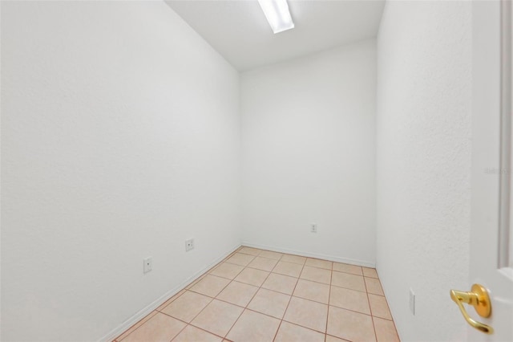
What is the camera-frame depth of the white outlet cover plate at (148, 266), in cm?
146.1
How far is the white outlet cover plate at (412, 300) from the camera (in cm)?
99.4
